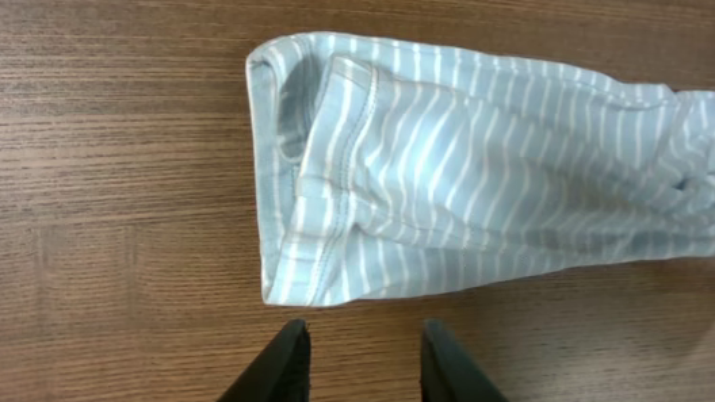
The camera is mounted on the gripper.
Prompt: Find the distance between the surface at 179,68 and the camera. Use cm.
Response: about 19.3 cm

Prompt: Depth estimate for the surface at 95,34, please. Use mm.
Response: about 186 mm

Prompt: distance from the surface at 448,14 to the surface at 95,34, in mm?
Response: about 160 mm

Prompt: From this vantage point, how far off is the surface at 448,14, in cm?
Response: about 21.2 cm

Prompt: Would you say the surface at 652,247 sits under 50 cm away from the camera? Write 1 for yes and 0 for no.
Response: 1

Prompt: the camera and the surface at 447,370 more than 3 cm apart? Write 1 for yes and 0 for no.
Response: 1

